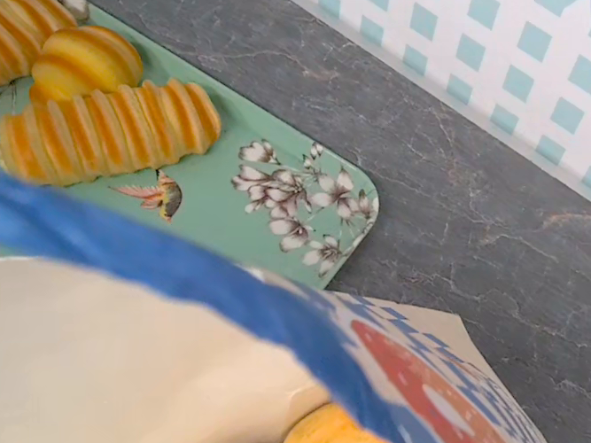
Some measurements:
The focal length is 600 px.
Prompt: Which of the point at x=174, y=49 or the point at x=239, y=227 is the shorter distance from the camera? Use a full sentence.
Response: Measured from the camera, the closer of the point at x=174, y=49 and the point at x=239, y=227 is the point at x=239, y=227.

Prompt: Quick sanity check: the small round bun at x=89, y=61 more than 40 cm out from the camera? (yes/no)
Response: yes

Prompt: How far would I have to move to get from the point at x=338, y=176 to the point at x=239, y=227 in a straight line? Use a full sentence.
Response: The direct distance between the point at x=338, y=176 and the point at x=239, y=227 works out to 9.3 cm.

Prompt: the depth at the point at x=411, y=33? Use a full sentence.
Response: The picture puts the point at x=411, y=33 at a depth of 64.4 cm.

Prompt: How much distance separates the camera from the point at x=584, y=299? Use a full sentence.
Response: From the look of it, the point at x=584, y=299 is 47.8 cm from the camera.

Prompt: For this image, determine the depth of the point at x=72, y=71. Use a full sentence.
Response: The camera sees the point at x=72, y=71 at a depth of 54.7 cm.

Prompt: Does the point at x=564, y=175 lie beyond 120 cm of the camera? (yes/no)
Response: no

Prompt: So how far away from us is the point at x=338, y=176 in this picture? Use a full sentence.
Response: The depth at the point at x=338, y=176 is 54.1 cm.

